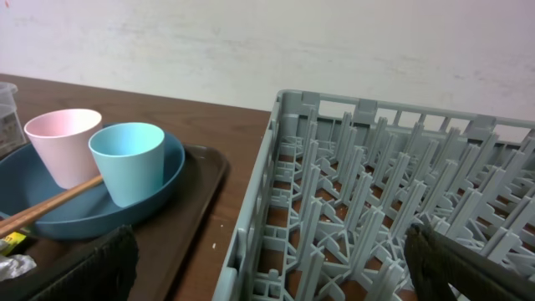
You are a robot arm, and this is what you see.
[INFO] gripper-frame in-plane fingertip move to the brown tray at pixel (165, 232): 112 mm to the left, 139 mm down
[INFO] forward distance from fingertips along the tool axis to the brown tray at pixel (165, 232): 163 mm
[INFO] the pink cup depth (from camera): 286 mm
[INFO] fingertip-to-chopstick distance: 245 mm
